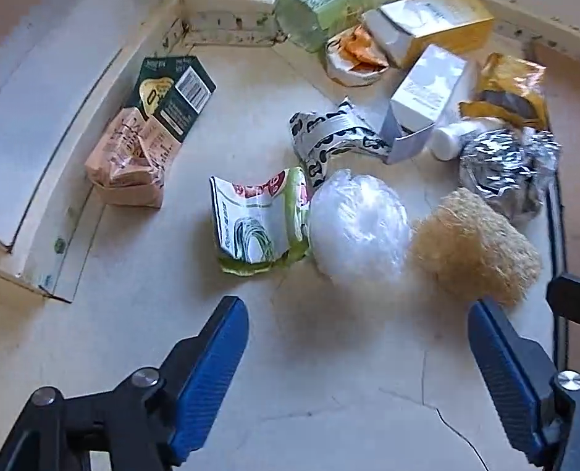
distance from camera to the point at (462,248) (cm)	19.6
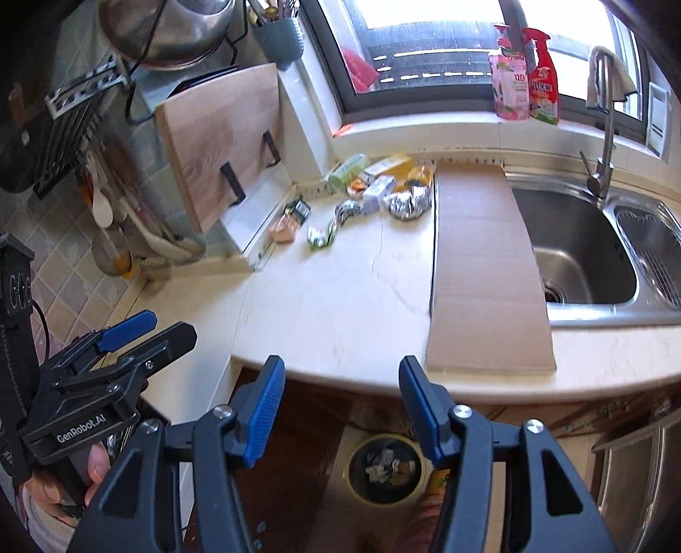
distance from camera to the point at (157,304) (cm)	58.2
